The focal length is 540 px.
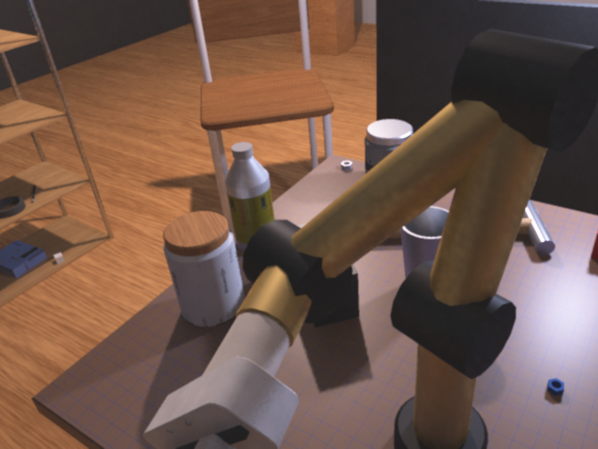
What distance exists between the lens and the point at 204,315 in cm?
70.0

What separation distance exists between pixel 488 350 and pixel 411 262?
0.27 m

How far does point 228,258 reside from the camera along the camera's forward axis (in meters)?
0.68

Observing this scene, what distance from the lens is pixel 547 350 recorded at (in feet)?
2.09

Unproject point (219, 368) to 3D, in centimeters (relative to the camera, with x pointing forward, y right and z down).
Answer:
(36.1, -5.3, 9.6)

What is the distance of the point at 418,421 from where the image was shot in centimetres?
50.6

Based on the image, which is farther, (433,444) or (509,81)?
(433,444)

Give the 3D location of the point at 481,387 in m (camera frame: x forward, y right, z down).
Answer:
(0.601, 0.205, 0.183)

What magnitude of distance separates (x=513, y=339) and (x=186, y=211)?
167.9 cm

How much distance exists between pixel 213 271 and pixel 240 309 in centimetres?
23.5

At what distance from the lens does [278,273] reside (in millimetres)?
452

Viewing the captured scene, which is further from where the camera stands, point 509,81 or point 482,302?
point 482,302

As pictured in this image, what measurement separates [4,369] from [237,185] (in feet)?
3.83

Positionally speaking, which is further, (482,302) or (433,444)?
(433,444)

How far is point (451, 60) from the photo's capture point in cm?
107.8

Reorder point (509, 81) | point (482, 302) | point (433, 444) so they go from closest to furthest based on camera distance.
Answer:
point (509, 81) < point (482, 302) < point (433, 444)

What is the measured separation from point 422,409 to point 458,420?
1.30 inches

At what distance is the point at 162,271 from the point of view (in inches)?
73.14

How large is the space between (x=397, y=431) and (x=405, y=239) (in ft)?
0.79

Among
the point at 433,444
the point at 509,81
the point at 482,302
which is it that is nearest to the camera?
the point at 509,81

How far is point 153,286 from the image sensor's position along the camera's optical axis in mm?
1795

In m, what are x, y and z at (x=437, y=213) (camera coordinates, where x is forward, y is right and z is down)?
(0.705, 0.182, -0.014)

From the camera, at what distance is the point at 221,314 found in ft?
2.31
